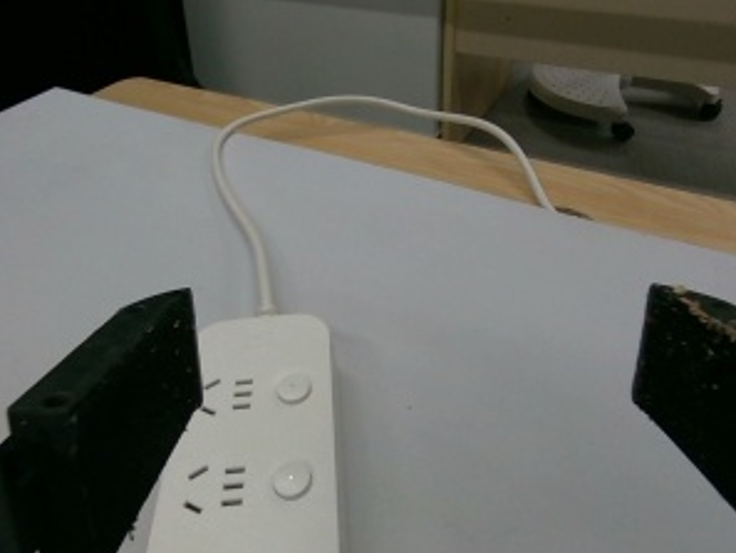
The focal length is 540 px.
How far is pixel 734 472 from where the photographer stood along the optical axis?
0.258ft

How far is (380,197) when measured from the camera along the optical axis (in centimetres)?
39.1

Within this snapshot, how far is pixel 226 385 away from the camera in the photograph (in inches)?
9.15

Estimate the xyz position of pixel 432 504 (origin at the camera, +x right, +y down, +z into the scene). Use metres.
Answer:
(0.027, 0.094, 0.222)

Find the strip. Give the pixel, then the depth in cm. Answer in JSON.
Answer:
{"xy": [256, 460], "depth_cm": 20.7}

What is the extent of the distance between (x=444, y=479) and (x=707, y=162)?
1.552m

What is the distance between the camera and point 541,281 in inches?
12.49

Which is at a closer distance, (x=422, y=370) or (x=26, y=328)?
(x=422, y=370)

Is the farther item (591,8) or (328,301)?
(591,8)

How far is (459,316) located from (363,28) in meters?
1.209

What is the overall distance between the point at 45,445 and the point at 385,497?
18.5 cm

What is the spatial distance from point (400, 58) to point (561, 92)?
0.561 m

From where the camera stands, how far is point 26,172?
45.1 cm

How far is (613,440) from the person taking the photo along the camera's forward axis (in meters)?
0.239

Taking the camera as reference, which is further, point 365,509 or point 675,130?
point 675,130

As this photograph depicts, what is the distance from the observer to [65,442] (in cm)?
6.0

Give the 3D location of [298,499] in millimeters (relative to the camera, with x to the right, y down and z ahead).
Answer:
(-25, 81, 195)

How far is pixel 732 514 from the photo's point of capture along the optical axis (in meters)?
0.213
